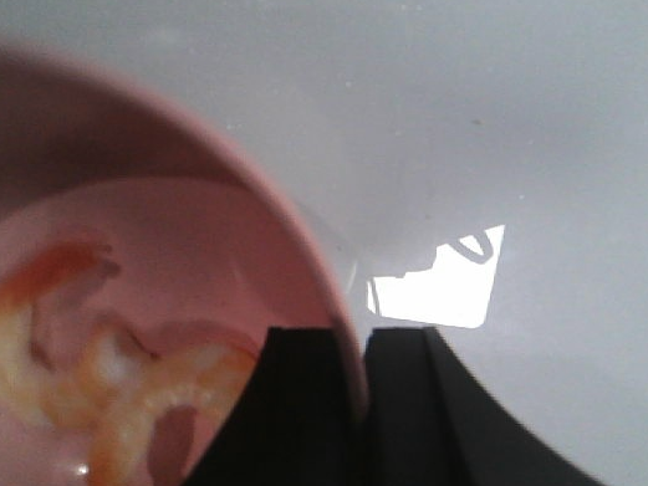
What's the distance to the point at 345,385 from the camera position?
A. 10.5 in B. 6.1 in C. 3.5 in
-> C
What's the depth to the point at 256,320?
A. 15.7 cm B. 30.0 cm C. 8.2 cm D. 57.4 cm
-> A
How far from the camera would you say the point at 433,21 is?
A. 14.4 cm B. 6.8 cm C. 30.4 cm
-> A
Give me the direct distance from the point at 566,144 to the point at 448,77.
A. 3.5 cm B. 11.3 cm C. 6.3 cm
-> A
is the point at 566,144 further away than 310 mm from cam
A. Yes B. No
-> B
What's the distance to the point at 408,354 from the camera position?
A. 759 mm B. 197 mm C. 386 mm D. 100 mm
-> D
